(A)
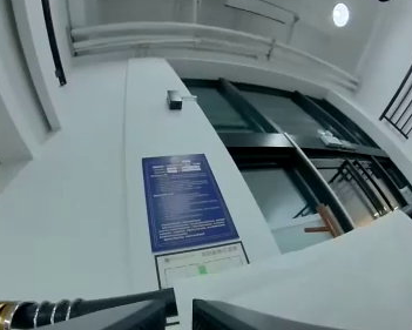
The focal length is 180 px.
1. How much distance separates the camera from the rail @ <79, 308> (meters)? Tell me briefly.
0.09 m or so.
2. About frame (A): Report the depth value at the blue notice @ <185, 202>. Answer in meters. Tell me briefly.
Around 0.64 m.
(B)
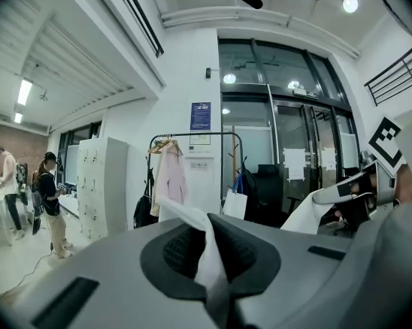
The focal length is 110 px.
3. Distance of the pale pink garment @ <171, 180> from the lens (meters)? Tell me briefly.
Roughly 1.05 m.
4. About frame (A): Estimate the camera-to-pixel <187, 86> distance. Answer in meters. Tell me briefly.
Depth: 2.97 m.
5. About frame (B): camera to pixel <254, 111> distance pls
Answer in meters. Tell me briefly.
Maybe 1.93 m.
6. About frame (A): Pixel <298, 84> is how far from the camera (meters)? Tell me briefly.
Approximately 3.54 m.
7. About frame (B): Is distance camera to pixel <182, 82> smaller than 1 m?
No
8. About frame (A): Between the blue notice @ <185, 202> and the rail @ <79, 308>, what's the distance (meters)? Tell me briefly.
~0.56 m
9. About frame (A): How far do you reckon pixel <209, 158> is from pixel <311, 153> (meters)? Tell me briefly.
It's about 1.43 m.
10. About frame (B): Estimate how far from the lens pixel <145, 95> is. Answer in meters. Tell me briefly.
It's 1.59 m away.
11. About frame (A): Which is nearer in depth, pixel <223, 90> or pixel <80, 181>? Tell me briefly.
Pixel <80, 181> is the nearer one.
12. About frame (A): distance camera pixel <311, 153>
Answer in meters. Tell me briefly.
Estimated at 1.80 m.
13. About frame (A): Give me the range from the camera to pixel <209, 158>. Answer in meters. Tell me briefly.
Maybe 0.87 m.
